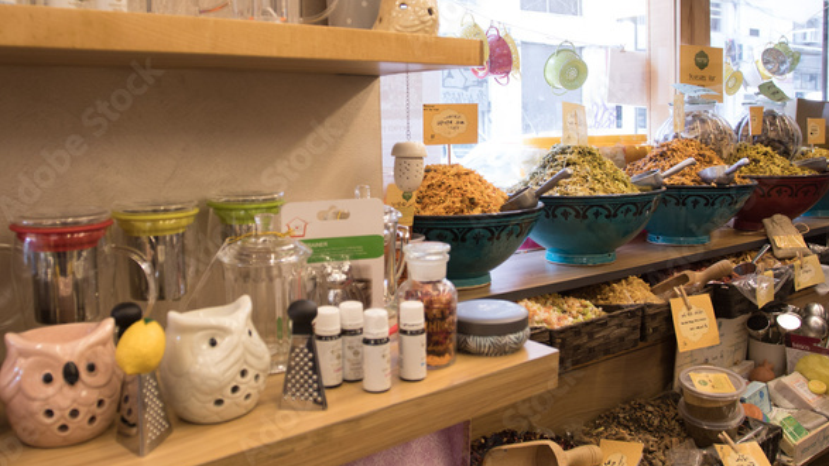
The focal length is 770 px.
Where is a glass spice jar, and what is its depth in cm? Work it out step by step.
Pixel: (432, 300)
Edges: (422, 243), (445, 366)
Apparent span = sqrt((445 - 422)^2 + (366 - 243)^2) = 125 px
Actual span ≈ 11.2 cm
Distance = focal length * actual span / apparent span = 770 * 11.2 / 125 = 69.0 cm
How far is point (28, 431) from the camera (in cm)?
54.5
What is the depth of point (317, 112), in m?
0.804
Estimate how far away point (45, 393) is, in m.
0.538
